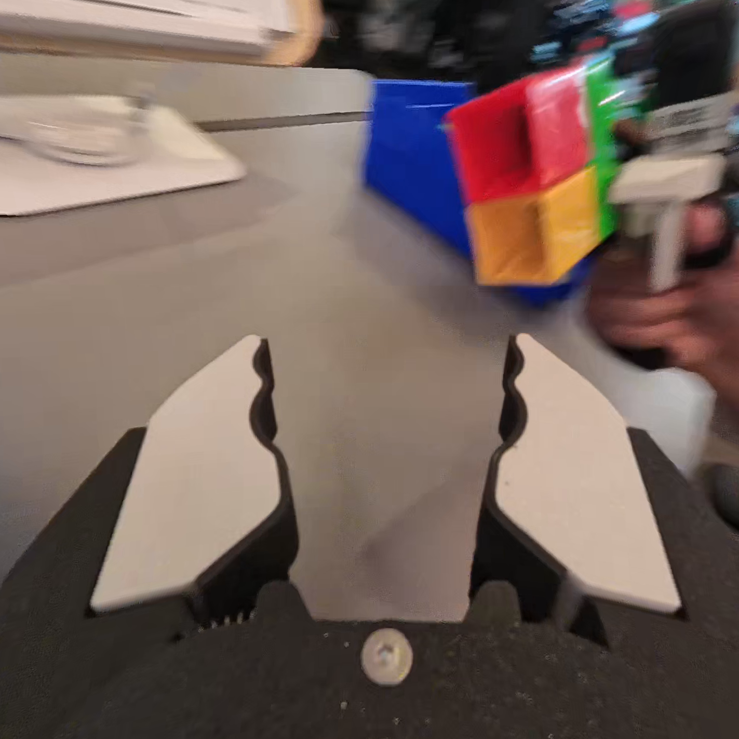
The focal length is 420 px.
Ranking the spot at (x=210, y=265) and the spot at (x=673, y=299) by depth, the farther comes out as the spot at (x=210, y=265).
Comparing the spot at (x=538, y=239) with the spot at (x=226, y=22), the nearer to the camera is the spot at (x=538, y=239).
Out of the spot at (x=120, y=656) and the spot at (x=28, y=240), the one further from the camera is the spot at (x=28, y=240).
Measured point to point, the spot at (x=538, y=239) and the spot at (x=430, y=195) are 32.4 centimeters apart.
The picture puts the spot at (x=430, y=195) at a depth of 44.7 centimeters.
